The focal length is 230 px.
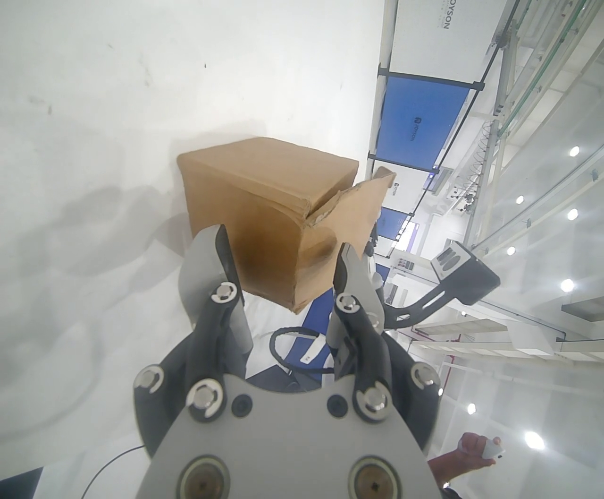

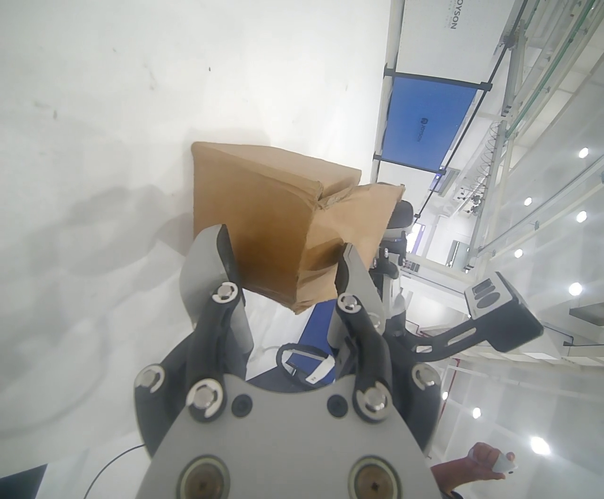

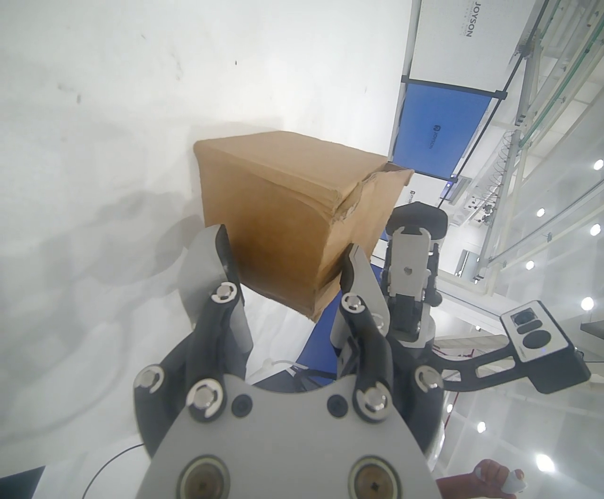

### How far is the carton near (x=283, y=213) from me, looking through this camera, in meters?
0.098 m

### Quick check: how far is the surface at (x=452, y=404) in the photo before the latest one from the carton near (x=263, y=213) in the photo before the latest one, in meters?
8.624 m

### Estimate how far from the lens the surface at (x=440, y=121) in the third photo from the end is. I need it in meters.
2.873 m

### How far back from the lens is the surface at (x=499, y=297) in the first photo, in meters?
5.873 m

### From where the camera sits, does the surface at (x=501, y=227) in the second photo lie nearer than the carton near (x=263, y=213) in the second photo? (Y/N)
N

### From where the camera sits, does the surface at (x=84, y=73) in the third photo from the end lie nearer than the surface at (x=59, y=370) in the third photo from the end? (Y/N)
Y

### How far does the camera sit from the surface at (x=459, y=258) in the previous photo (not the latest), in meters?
6.416 m

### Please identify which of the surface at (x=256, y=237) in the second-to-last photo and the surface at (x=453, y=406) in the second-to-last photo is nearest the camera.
the surface at (x=256, y=237) in the second-to-last photo

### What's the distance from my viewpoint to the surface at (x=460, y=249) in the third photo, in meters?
6.265 m

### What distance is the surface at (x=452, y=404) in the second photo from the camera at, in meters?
6.028 m

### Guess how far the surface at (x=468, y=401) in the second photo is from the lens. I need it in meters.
5.729 m

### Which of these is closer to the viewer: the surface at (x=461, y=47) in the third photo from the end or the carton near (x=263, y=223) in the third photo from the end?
the carton near (x=263, y=223) in the third photo from the end

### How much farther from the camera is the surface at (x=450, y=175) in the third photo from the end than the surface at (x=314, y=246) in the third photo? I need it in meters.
5.550 m

